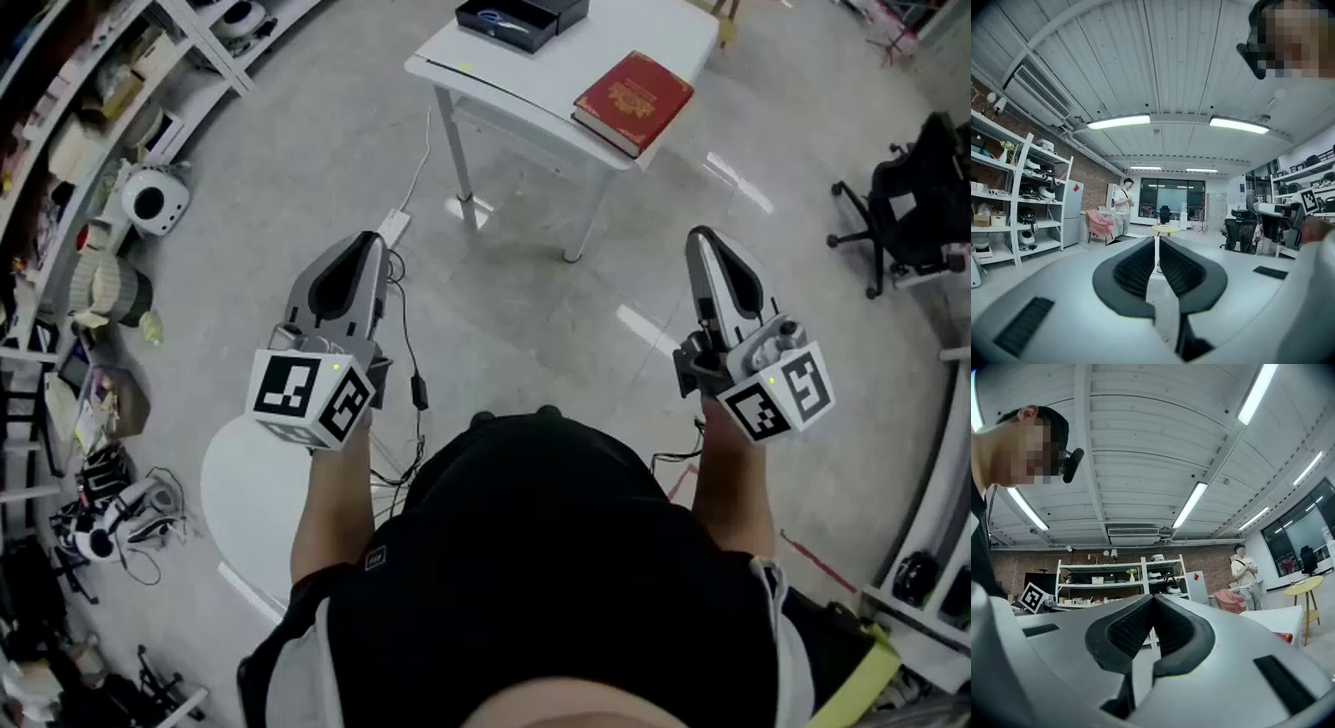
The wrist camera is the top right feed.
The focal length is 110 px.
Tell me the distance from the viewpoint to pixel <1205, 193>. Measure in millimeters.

5045 mm.

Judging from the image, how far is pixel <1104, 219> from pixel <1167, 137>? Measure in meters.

2.965 m.

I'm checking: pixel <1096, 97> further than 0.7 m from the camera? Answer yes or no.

Yes.

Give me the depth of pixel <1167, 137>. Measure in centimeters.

275.2 cm.

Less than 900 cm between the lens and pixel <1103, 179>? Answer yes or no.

Yes.

